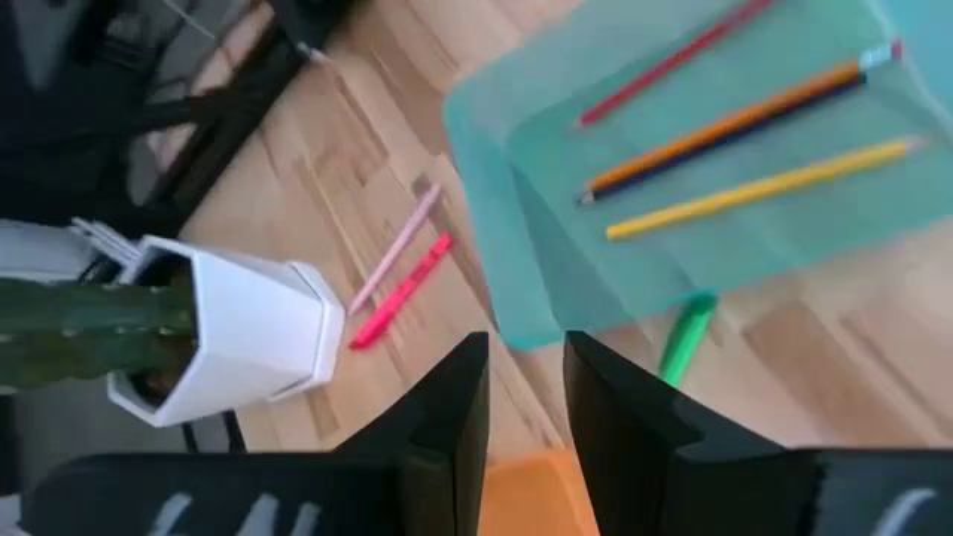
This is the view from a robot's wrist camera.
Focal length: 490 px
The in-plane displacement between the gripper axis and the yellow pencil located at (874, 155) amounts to twenty centimetres to the right and two centimetres up.
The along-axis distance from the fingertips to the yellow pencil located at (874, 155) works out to seventeen centimetres.
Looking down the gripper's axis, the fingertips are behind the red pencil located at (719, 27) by twenty-five centimetres.
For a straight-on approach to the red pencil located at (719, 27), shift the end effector fourteen centimetres to the right and nine centimetres up.
